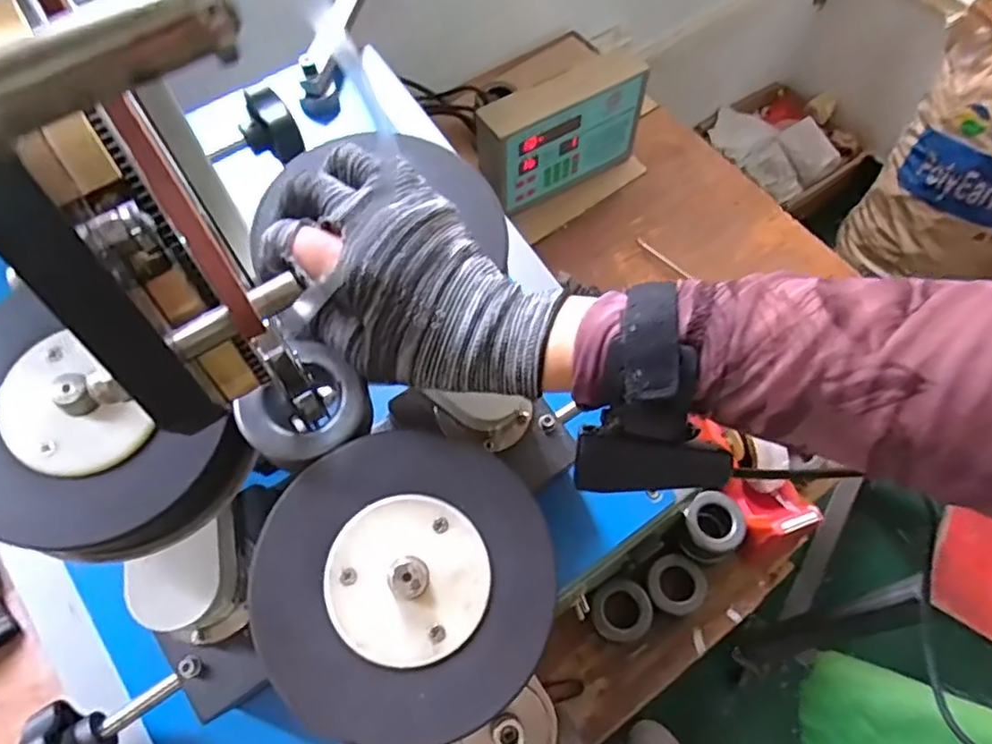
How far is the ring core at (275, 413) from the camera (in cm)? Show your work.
Opposite edges: (348, 365), (262, 456)
Physical size ≈ 5.9 cm
Size in the image = √((348 - 262)² + (456 - 365)²) = 125 px
Focal length ≈ 640 px
Distance from the camera = focal length · physical size / size in the image = 640 · 5.9 / 125 = 30.2 cm
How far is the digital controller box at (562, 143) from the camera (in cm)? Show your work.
Opposite edges: (478, 166), (646, 87)
Physical size ≈ 24.8 cm
Size in the image = √((646 - 478)² + (166 - 87)²) = 186 px
Distance from the camera = focal length · physical size / size in the image = 640 · 24.8 / 186 = 85.3 cm
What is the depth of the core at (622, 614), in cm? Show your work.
Opposite edges: (622, 578), (622, 643)
Physical size ≈ 6.6 cm
Size in the image = 643 - 578 = 65 px
Distance from the camera = focal length · physical size / size in the image = 640 · 6.6 / 65 = 65.0 cm
